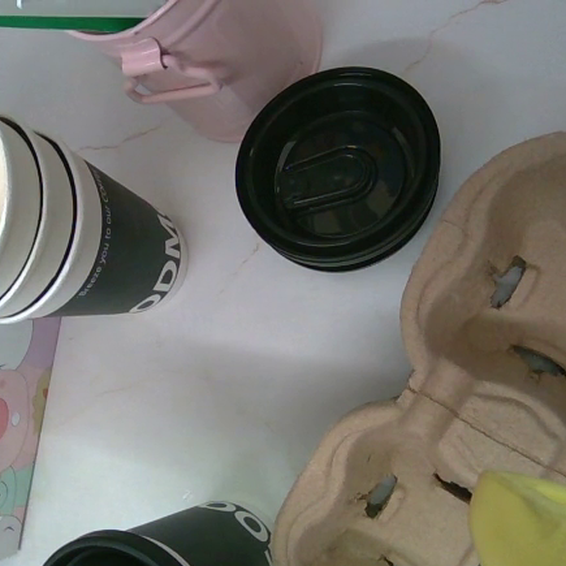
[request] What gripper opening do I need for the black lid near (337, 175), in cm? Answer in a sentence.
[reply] The breadth of the black lid near (337, 175) is about 8.9 cm.
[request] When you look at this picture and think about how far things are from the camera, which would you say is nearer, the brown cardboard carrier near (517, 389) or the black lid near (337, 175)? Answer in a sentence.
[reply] Measured from the camera, the closer of the brown cardboard carrier near (517, 389) and the black lid near (337, 175) is the brown cardboard carrier.
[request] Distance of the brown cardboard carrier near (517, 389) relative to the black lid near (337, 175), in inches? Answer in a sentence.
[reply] Going straight from the black lid near (337, 175) to the brown cardboard carrier near (517, 389) covers 4.8 in.
